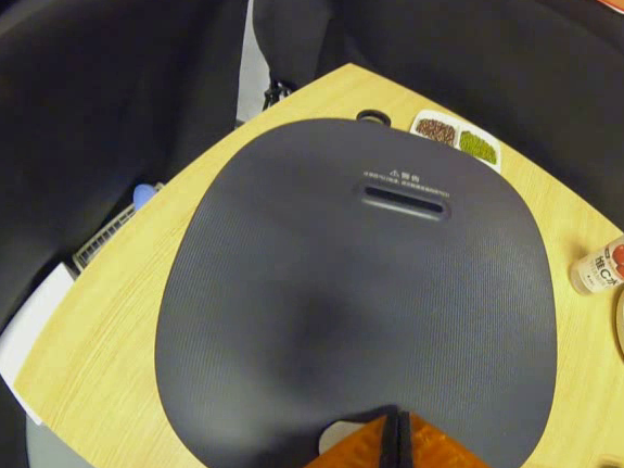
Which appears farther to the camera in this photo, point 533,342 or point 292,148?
point 292,148

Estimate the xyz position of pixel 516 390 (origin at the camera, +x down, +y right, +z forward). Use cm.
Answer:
(9.2, 10.3, 13.9)

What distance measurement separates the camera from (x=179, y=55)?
0.77 metres

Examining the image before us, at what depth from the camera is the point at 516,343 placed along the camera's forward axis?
0.503 feet

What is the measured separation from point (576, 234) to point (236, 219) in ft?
1.85

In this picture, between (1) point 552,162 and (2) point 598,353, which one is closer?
(2) point 598,353

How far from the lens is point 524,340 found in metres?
0.15

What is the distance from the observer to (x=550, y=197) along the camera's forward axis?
49.1 cm

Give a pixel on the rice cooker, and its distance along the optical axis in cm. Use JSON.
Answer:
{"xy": [353, 282], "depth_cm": 16.4}

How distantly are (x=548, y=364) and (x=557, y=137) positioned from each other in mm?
492

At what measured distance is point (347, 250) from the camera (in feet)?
0.57

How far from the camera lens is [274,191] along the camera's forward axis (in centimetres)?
18.8

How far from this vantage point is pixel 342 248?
0.568 feet

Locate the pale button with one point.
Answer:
[330,437]

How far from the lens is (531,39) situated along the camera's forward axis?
37.5cm

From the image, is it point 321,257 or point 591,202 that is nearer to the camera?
point 321,257

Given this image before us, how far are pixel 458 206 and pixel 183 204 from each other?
336 mm

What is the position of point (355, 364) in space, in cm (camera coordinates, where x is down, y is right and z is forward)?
(6.6, 1.8, 14.4)

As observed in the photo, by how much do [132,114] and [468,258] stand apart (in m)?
0.96
